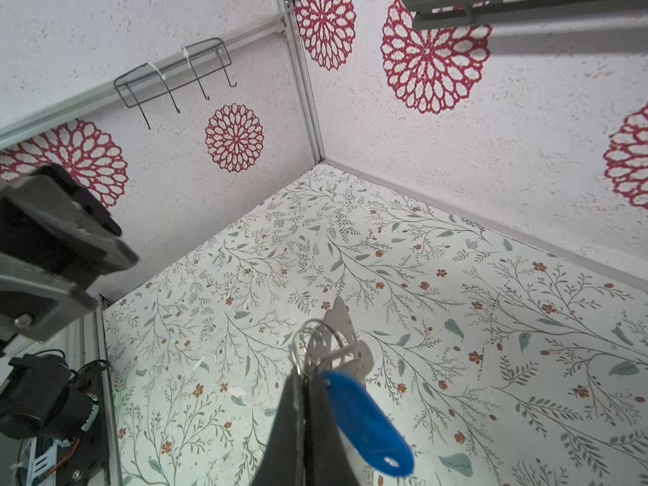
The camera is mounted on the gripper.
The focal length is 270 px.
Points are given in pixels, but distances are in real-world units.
distance from the point at (263, 398) to the point at (619, 167)	59.1 cm
camera range to the point at (459, 71)	47.8 cm
the point at (619, 167) z distance from camera	40.1 cm
the point at (263, 398) distance from lens	41.3 cm
the point at (351, 318) or the point at (243, 180) nearer camera	the point at (351, 318)
range the point at (276, 266) to the point at (266, 15)	58.0 cm
